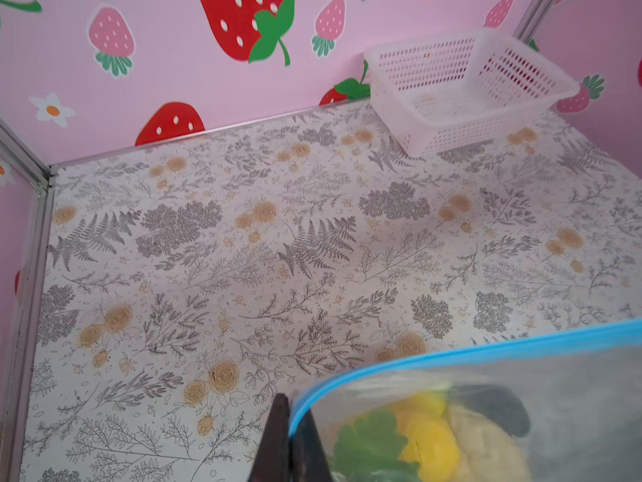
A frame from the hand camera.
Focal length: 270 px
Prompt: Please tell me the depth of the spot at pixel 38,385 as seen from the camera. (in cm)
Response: 30.8 centimetres

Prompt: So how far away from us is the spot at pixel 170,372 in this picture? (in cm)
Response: 33.7 centimetres

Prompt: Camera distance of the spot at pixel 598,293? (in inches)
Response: 18.6 inches

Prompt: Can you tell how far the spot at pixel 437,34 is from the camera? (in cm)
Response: 70.5 centimetres

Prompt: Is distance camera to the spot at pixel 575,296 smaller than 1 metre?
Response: yes

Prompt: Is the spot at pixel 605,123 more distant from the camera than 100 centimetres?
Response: no

